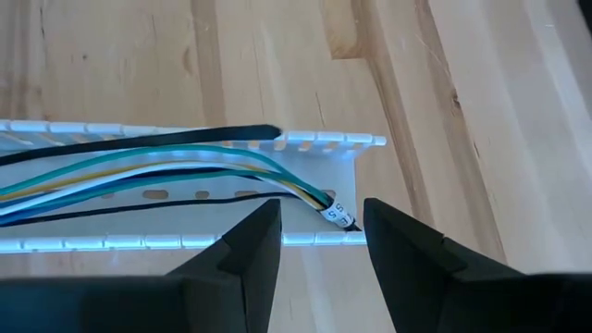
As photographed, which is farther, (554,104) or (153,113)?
(554,104)

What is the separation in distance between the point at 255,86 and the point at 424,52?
12.5 centimetres

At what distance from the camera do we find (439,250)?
2.67 inches

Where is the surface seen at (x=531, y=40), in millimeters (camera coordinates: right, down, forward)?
(188, -101, 234)

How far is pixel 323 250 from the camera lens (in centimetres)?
17.5

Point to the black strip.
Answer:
(185,137)

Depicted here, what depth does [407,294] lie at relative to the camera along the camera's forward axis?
0.244ft

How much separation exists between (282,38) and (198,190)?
4.47 inches

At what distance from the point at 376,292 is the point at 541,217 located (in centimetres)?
13.1

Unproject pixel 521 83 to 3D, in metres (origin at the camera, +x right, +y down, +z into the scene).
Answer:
(0.172, -0.063, 0.223)

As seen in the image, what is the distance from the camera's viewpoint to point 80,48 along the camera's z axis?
17.7cm

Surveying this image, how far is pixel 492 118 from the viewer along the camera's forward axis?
0.213 m

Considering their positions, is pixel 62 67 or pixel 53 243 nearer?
pixel 53 243

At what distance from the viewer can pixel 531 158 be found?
0.211 m

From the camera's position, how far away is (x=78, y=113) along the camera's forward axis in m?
0.169

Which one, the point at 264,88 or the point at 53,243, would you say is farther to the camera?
the point at 264,88

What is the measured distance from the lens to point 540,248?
0.197 m

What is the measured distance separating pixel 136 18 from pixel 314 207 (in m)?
0.161
